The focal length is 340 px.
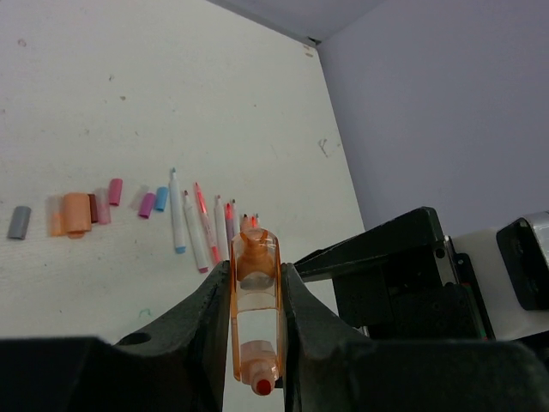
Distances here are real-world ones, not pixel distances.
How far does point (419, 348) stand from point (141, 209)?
1.340ft

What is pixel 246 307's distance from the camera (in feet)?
0.459

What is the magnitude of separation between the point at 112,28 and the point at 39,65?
0.117 m

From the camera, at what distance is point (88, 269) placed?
1.138 feet

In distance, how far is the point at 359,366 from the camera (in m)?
0.032

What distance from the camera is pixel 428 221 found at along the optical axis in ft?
0.610

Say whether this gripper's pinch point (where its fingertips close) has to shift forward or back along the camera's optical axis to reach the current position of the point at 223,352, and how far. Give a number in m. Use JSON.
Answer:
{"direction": "back", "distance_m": 0.038}

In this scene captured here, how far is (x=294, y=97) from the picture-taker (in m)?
0.712

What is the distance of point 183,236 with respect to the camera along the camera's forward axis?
431 mm

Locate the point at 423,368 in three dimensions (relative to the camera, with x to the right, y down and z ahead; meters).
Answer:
(0.014, 0.015, 0.032)

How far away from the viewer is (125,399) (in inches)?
1.78

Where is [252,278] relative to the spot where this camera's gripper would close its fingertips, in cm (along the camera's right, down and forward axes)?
(-0.3, 0.5, -0.7)

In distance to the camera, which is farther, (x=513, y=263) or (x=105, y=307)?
(x=105, y=307)

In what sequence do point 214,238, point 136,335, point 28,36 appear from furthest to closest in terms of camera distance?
point 214,238
point 28,36
point 136,335

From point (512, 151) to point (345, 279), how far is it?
0.603 m

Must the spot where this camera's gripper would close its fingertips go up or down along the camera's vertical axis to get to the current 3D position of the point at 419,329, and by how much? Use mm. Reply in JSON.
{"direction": "down", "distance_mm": 46}

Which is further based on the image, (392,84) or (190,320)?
(392,84)

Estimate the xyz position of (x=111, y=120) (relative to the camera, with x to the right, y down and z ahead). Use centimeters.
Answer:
(-20.4, -10.6, 40.1)

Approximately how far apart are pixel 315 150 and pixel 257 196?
224 mm

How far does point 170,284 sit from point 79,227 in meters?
0.126

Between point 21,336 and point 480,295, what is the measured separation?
0.366m

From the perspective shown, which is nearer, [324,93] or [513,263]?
[513,263]

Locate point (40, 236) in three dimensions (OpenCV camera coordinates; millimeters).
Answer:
(-233, 27, 322)

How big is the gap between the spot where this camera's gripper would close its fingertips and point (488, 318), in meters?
0.130

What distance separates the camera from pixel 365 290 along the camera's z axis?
22.5 centimetres

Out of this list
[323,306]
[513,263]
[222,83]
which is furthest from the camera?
[222,83]

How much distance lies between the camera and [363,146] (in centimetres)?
84.5
